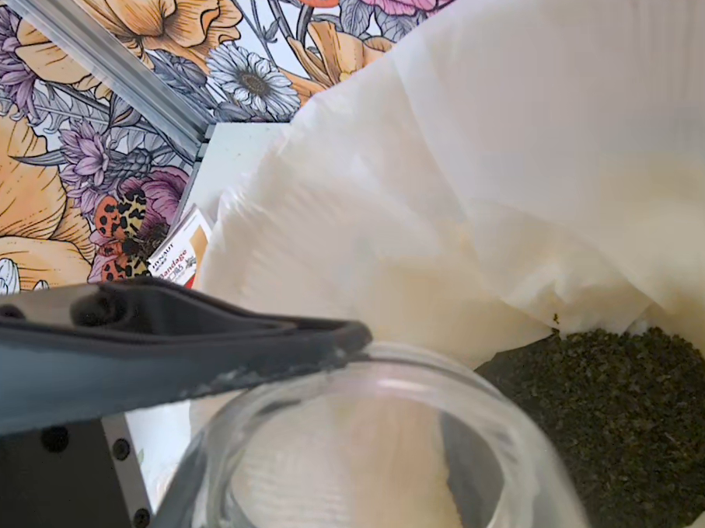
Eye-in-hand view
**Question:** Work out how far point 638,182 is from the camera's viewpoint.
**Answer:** 0.265 metres.

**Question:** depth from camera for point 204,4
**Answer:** 0.595 metres.

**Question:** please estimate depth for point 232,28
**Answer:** 0.612 metres.

